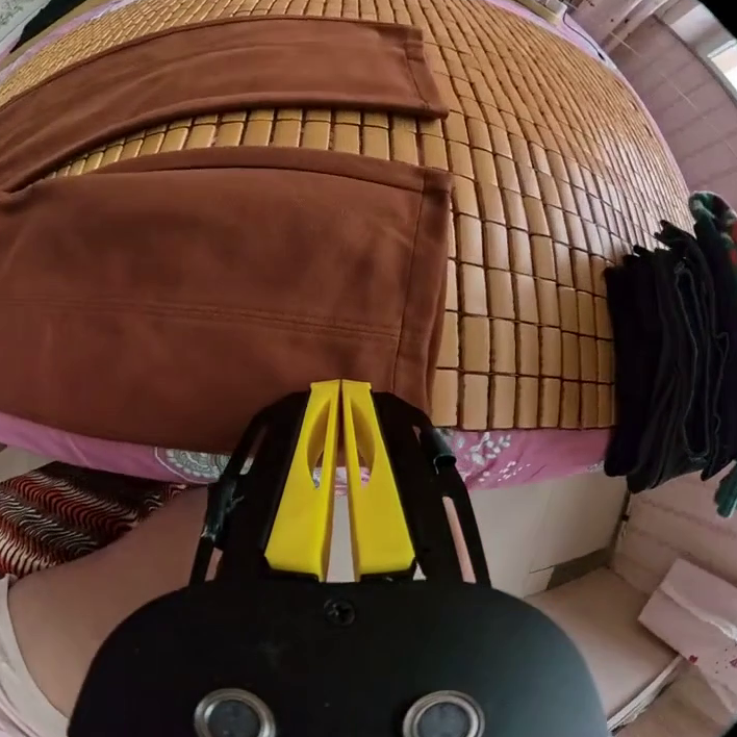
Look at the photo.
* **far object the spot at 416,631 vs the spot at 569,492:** The spot at 569,492
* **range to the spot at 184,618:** 0.035 metres
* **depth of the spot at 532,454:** 0.234 metres
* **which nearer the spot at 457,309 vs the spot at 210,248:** The spot at 210,248
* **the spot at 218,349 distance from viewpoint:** 0.171 metres
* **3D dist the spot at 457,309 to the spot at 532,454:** 0.145 metres
